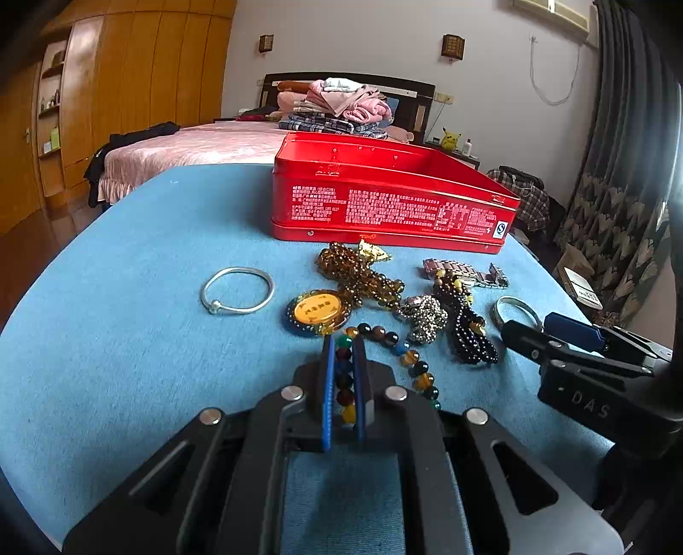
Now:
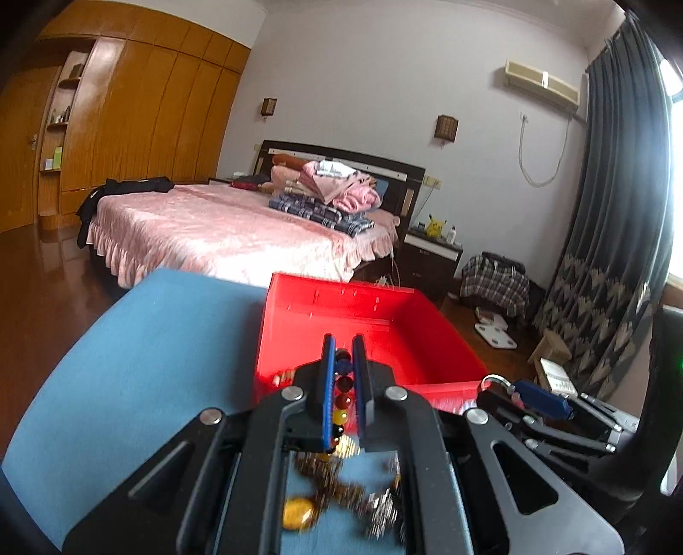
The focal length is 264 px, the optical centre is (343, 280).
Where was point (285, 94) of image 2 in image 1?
[282, 29]
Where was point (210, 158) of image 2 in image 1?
[213, 104]
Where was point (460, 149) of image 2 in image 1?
[469, 67]
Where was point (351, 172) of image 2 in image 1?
[359, 86]
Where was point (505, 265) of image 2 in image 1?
[523, 179]
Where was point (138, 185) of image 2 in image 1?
[143, 134]
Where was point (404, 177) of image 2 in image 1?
[414, 94]
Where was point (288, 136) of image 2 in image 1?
[290, 68]
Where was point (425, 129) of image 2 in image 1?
[431, 48]
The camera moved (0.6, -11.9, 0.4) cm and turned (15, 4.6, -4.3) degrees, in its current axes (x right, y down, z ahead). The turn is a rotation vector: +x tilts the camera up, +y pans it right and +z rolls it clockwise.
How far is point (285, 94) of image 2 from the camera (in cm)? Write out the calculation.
Same point in image 1: (282, 29)
Lens distortion: too large to triangulate
Estimated depth ~ 254.9 cm
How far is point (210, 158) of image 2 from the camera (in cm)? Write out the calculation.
Same point in image 1: (213, 104)
Lens distortion: too large to triangulate
Estimated depth ~ 304.0 cm
